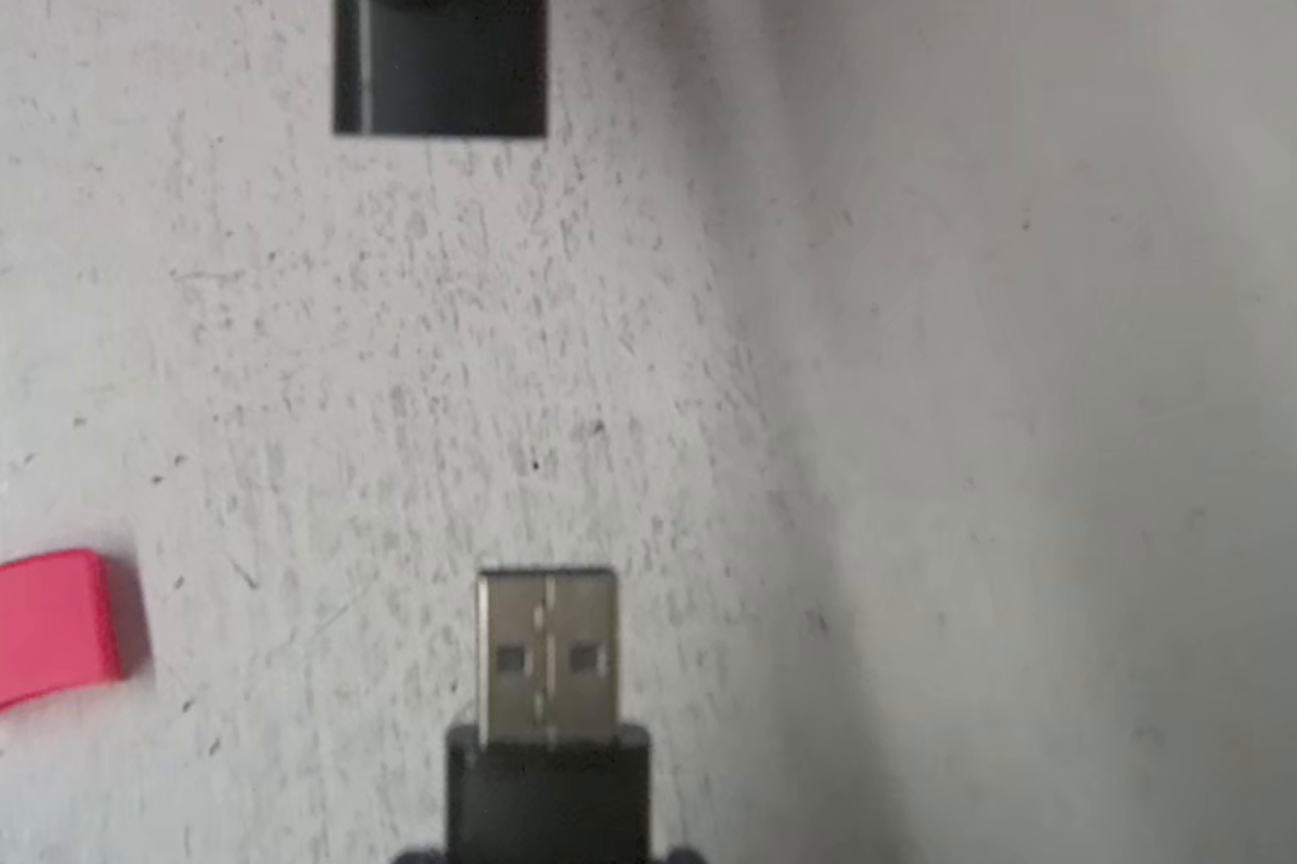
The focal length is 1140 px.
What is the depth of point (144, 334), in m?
0.169
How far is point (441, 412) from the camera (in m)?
0.169
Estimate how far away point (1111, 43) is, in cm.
20.1
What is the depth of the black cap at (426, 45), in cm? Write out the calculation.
True size ≈ 1.6 cm
Opposite edges: (332, 45), (547, 45)
Size in the image = 547 - 332 = 215 px
Depth = focal length × true size / size in the image = 1140 × 1.6 / 215 = 8.5 cm
